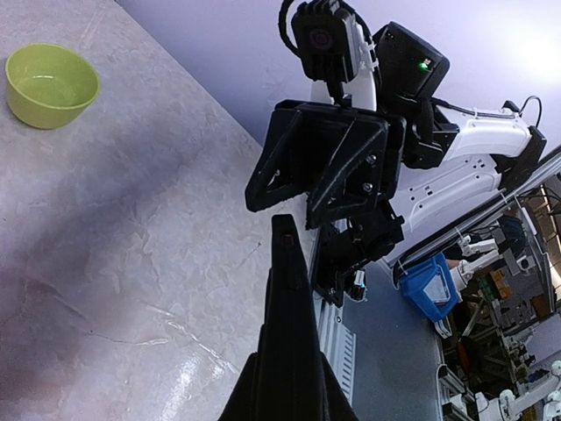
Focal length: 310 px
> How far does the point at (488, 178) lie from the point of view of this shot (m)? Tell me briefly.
From where the picture was taken, the point at (488, 178) is about 0.436 m away.
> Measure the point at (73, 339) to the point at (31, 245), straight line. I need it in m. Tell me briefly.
The real-world distance between the point at (73, 339) and the point at (31, 245) is approximately 0.084 m.
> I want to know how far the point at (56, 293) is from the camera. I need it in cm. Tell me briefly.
Looking through the camera, the point at (56, 293) is about 19.3 cm away.
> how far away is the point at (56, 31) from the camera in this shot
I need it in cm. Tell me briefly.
In camera coordinates, the point at (56, 31) has a depth of 32.7 cm.
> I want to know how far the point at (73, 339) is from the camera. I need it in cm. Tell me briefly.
In this image, the depth of the point at (73, 339) is roughly 18.4 cm.
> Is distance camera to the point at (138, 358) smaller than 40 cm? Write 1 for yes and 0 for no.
1
